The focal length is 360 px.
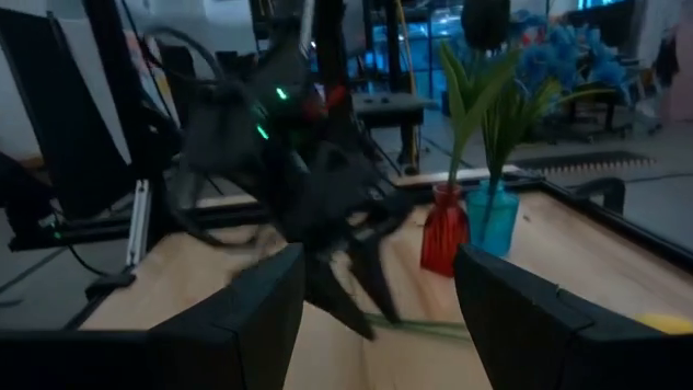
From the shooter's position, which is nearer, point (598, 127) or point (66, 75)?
point (66, 75)

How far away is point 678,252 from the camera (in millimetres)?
420

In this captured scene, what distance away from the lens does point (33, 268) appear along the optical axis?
2.47 metres

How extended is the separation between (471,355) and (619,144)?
443.9cm

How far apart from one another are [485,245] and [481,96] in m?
0.23

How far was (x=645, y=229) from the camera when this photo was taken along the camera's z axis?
0.48m

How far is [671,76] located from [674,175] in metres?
2.12

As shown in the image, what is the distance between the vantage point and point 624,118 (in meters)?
4.30

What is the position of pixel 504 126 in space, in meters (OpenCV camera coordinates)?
(0.182, -0.079, 0.408)

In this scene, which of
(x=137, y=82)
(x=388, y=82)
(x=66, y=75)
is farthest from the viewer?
(x=66, y=75)

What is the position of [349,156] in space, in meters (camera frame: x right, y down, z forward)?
(0.003, -0.032, 0.290)

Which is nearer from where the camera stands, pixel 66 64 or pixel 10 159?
pixel 10 159

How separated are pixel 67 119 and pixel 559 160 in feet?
14.47

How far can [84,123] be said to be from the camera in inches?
121.09

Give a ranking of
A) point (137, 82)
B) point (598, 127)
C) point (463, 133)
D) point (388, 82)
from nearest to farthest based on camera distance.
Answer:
point (463, 133), point (137, 82), point (388, 82), point (598, 127)

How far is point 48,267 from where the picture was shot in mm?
2466

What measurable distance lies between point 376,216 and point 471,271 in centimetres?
22.8

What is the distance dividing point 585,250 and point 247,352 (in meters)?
0.53

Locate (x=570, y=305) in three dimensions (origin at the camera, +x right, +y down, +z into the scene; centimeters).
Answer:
(4.2, 2.1, 6.6)

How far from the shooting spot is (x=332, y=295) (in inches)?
11.57

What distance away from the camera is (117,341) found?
0.115 ft

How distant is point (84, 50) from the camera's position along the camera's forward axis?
3.04 meters

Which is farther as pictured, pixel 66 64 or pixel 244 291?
pixel 66 64
